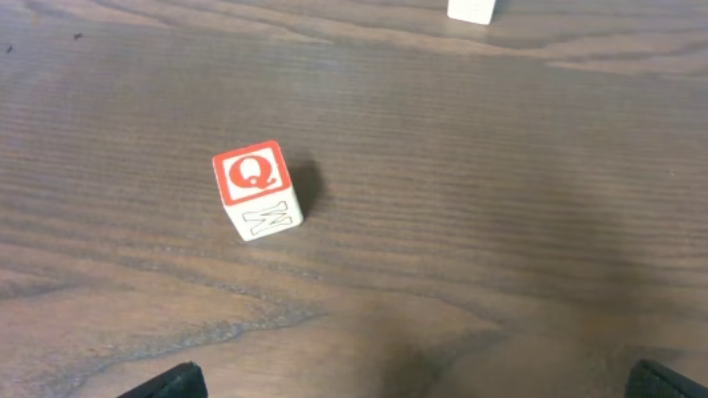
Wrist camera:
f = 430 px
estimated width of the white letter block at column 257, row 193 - 1.2 inches
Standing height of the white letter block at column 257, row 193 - 1.2 inches
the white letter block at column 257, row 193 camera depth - 7.3 inches
